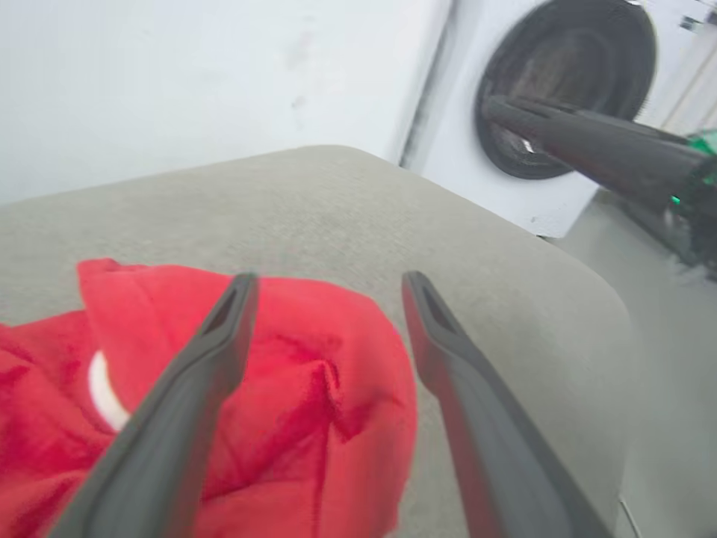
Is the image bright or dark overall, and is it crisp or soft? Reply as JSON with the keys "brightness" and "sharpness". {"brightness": "bright", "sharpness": "soft"}
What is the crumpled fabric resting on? The crumpled fabric is resting on a grey, round-edged tabletop.
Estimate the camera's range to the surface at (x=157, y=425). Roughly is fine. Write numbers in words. six centimetres
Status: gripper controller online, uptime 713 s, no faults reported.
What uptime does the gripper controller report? 713 s
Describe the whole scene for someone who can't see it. Two dark gripper fingers reach in from the bottom of the view, over a crumpled red fabric item on a grey surface with a rounded edge. Behind it are a pale wall and a white front-loading machine with a round dark door, and another dark robotic-looking part extends in from the right.
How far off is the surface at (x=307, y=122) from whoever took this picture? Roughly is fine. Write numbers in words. seventy-six centimetres
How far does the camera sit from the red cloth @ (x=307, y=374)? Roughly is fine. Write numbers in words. fourteen centimetres
